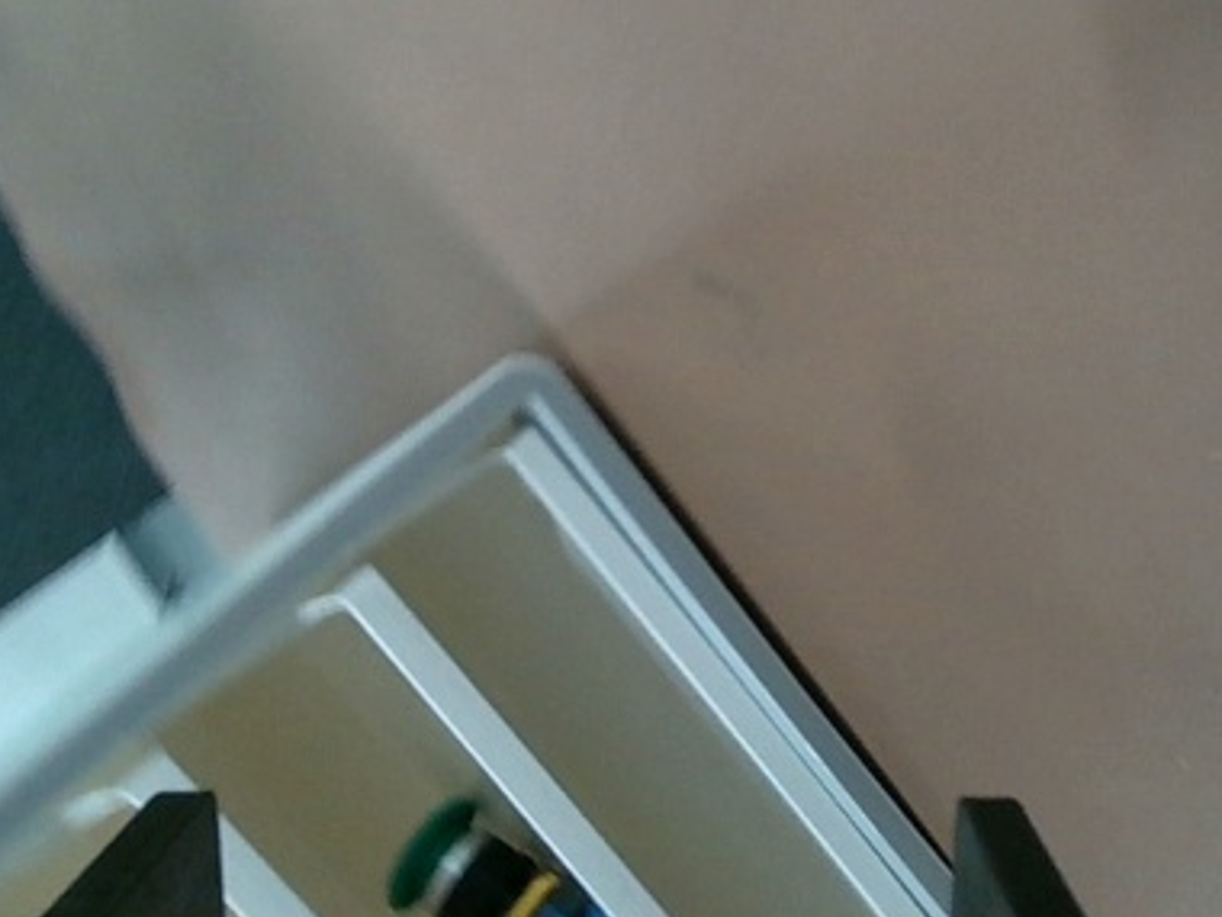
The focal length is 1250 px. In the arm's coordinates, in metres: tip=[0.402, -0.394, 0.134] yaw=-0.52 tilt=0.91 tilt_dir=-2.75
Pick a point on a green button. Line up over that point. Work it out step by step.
Green button: pixel (490, 886)
Spot straight below the gripper: (1064, 306)
Error right in the picture: about -0.083 m
Error up in the picture: about -0.185 m
Picture right, in the arm's axes = (cos(yaw), sin(yaw)) = (cos(-0.52), sin(-0.52)) = (0.868, -0.497)
Picture up, in the arm's axes = (-sin(yaw), cos(yaw)) = (0.497, 0.868)
Move = error right * picture right + error up * picture up = -0.083 * (0.868, -0.497) + (-0.185) * (0.497, 0.868) = (-0.164, -0.119) m
Target = tip + move = (0.402, -0.394) + (-0.164, -0.119) = (0.238, -0.513) m
Length of the move = sqrt((-0.164)^2 + (-0.119)^2) = 0.203 m
Lined up already (within 0.02 m)? 0.203 >= 0.02, so no
